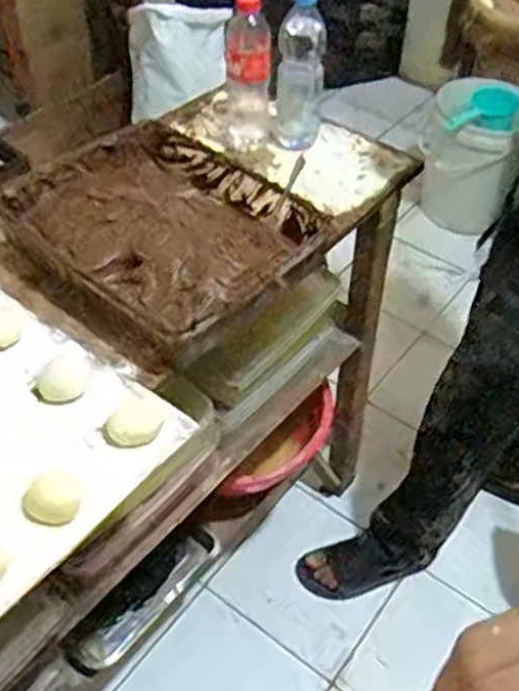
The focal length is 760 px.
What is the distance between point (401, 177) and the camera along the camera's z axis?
1171 millimetres

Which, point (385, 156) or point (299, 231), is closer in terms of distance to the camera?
point (299, 231)

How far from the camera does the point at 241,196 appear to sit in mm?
1079

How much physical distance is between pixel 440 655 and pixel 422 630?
0.171ft

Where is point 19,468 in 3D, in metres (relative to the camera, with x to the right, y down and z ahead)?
(-0.236, 0.121, 0.766)

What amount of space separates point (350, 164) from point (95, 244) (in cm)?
43.1

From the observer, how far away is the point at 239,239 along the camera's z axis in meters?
1.009

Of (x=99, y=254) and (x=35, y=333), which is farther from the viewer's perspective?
(x=99, y=254)

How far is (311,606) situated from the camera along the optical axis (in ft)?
4.624

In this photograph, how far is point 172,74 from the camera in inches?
96.90

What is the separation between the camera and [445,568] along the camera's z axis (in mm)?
1373

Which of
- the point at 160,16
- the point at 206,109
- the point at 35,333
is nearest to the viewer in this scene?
the point at 35,333

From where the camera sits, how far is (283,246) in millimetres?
1017

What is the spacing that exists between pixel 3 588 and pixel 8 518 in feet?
0.219

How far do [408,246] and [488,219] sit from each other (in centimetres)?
26.7

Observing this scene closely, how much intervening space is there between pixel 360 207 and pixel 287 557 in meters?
0.677

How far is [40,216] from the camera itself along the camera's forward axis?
1.021 m

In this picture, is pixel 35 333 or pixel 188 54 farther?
pixel 188 54

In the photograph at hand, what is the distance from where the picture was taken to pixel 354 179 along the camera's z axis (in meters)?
1.152

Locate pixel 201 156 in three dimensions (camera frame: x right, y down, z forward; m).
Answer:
(-0.085, -0.278, 1.113)

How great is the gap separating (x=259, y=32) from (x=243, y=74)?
71 millimetres

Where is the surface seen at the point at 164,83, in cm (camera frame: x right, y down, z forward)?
(-32.0, -88.2, 254.5)

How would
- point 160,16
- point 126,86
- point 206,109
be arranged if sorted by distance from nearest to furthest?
point 206,109
point 160,16
point 126,86
